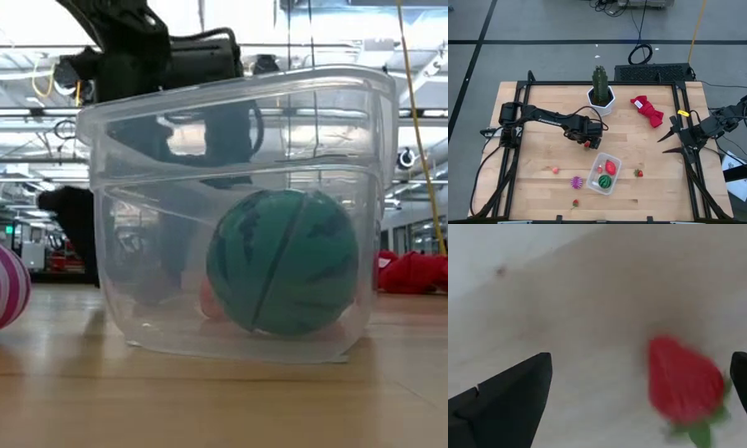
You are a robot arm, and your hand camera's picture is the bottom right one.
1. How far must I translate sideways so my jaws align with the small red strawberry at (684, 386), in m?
right: 0.015 meters
